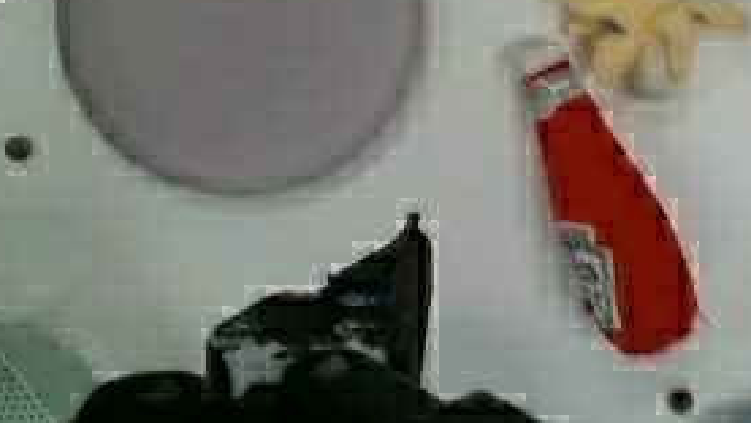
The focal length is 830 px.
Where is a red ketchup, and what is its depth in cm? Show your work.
Location: (619, 245)
Edges: (549, 65), (660, 348)
Span in the image = sqrt((660 - 549)^2 + (348 - 65)^2) = 304 px
Actual span ≈ 19.5 cm
Distance = focal length * actual span / span in the image = 830 * 19.5 / 304 = 53.2 cm
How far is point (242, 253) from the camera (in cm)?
55.0
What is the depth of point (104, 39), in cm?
52.2
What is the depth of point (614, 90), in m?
0.564
